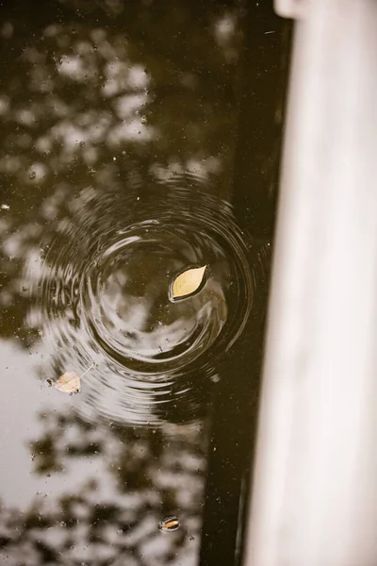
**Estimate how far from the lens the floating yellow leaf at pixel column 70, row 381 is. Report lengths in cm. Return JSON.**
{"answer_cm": 98.5}

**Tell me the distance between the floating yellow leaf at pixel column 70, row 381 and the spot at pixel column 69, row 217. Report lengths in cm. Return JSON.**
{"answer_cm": 19.8}

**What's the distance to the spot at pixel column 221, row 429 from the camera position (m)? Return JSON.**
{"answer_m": 0.988}

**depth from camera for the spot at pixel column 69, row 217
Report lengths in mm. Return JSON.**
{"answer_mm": 992}

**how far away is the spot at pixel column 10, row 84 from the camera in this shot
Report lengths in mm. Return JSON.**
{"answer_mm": 1003}

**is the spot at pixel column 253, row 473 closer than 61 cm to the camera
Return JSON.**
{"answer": false}

